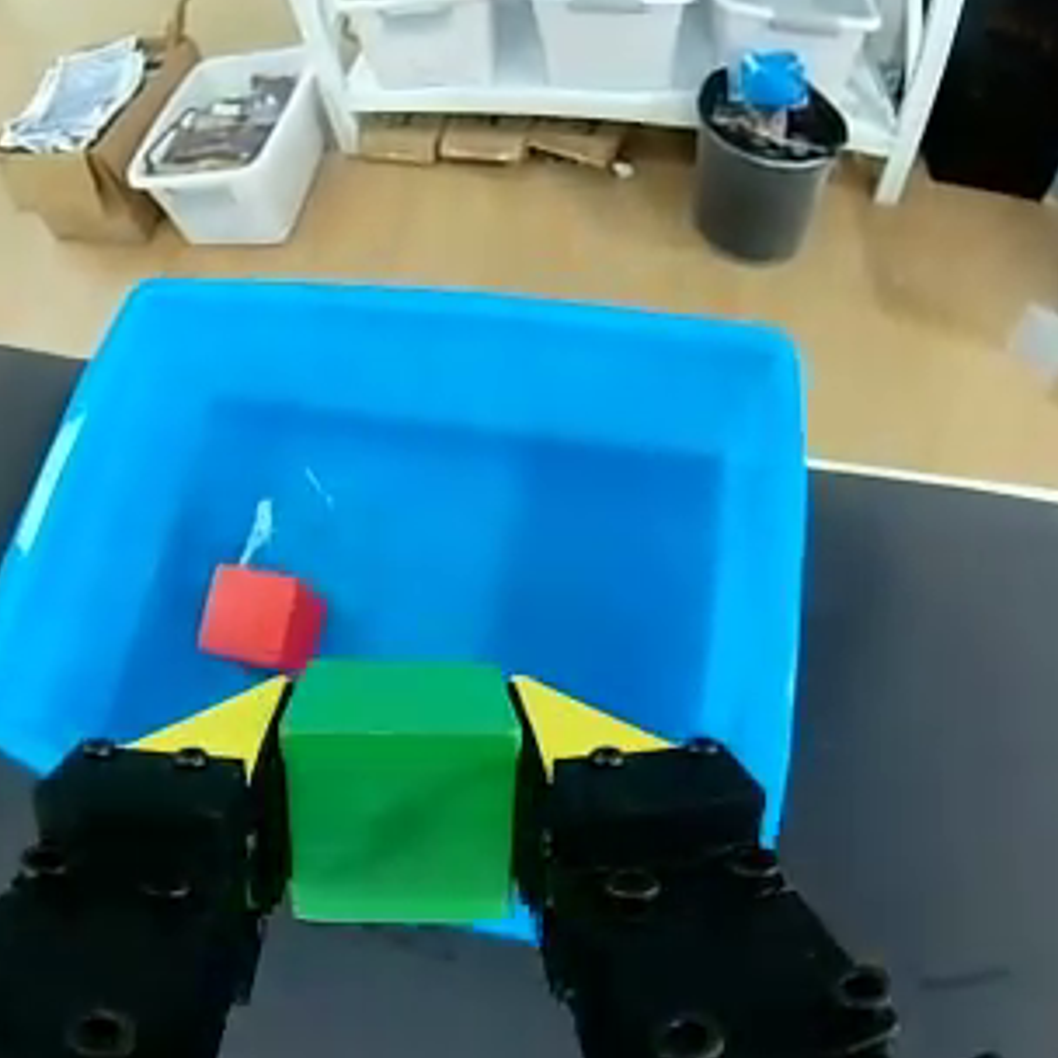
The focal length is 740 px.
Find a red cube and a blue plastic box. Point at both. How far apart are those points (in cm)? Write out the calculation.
Red cube: at (259, 617), depth ≈ 22.0 cm
Blue plastic box: at (537, 488), depth ≈ 25.6 cm
Offset in the image plane ≈ 9.8 cm
Depth offset = 25.6 - 22.0 = 3.6 cm
Straight-line distance = sqrt(offset in the image plane^2 + depth offset^2) = sqrt(9.8^2 + 3.6^2) = 10.4 cm
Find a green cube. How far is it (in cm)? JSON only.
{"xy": [398, 756], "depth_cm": 9.2}
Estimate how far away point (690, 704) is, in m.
0.210
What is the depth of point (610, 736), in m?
0.094
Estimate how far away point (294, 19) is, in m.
1.768
